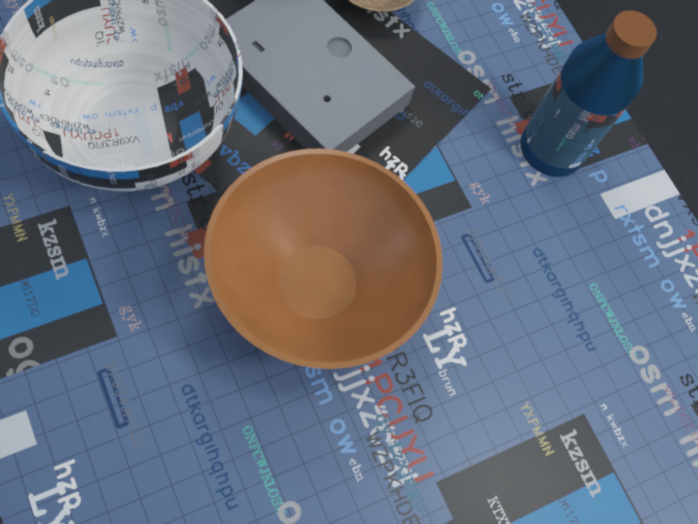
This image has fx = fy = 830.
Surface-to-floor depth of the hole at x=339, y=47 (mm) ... 3
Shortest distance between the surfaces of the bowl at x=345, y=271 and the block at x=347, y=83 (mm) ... 28
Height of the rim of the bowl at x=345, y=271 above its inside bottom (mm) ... 53
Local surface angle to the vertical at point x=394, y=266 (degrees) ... 47
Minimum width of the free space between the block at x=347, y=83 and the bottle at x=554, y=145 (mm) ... 98
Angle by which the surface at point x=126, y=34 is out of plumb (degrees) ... 37
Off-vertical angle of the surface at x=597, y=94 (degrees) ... 25
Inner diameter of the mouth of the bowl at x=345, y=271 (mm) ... 155
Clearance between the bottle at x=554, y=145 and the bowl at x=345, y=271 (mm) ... 128
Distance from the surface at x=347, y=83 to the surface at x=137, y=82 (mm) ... 166
